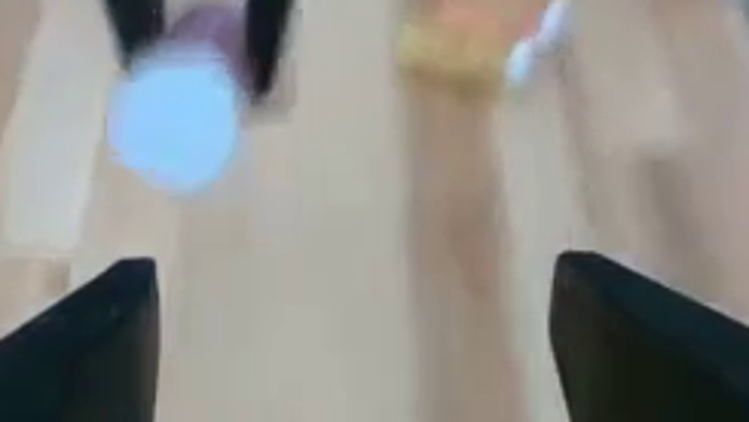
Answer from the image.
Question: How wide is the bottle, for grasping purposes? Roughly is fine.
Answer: 0.03 meters

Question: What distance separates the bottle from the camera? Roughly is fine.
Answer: 0.20 meters

